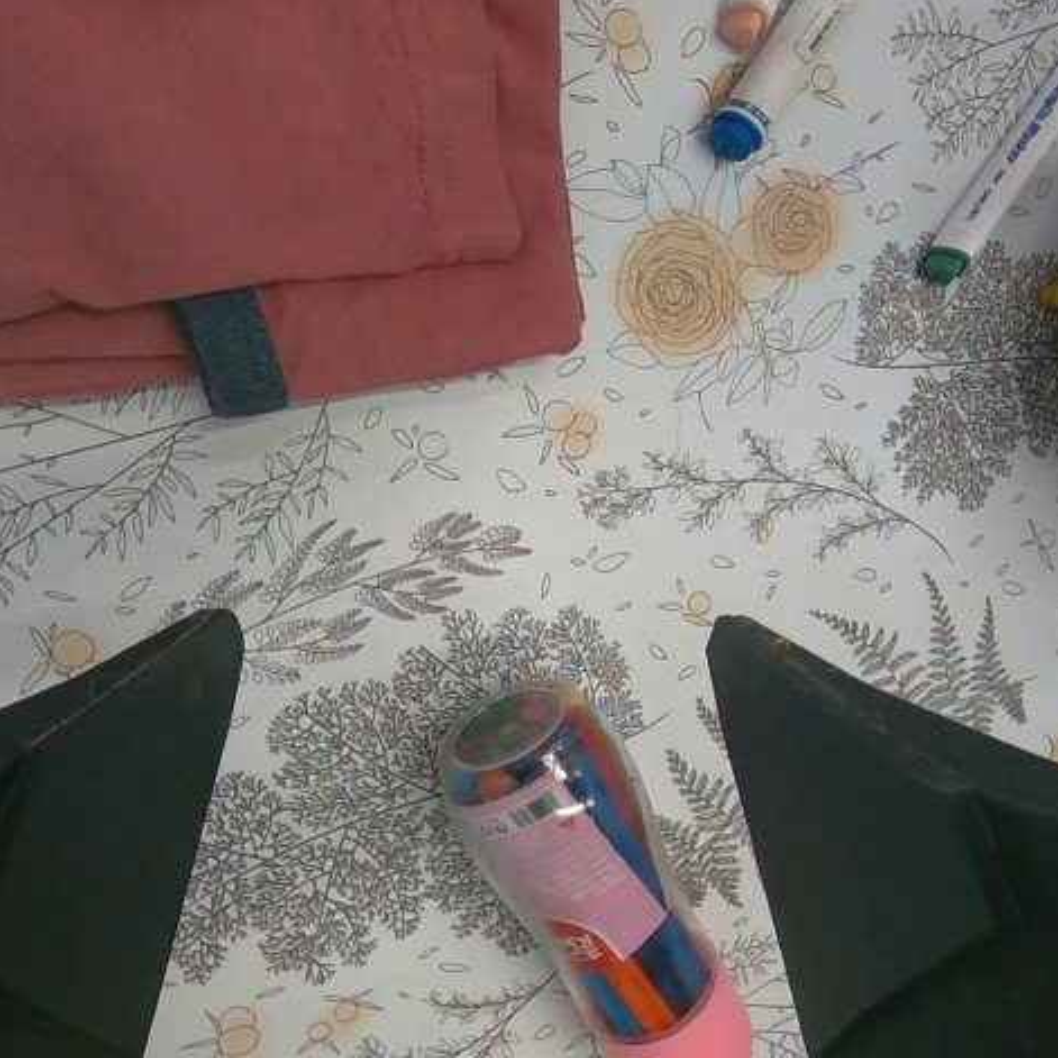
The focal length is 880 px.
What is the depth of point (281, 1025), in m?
0.25
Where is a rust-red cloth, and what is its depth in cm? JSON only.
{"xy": [28, 165], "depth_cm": 17.9}
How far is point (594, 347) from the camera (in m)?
0.25
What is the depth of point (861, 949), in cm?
9.2
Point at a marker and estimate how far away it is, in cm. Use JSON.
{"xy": [771, 81], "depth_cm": 23.7}
